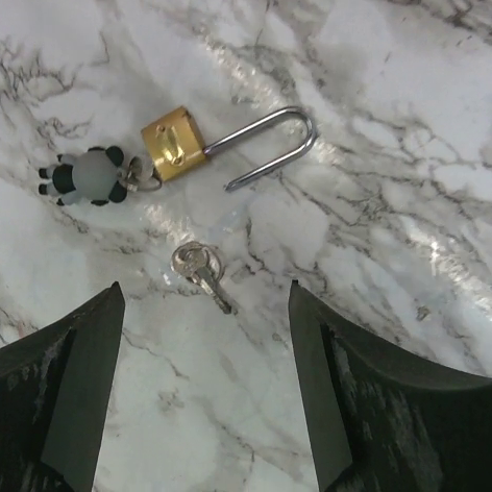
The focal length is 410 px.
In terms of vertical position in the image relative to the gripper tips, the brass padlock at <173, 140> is further up.
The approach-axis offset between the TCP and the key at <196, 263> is 52mm.
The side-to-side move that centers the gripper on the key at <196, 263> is 7mm left.
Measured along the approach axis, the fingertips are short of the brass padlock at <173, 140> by 90mm.
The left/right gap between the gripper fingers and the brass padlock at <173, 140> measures 17mm left.
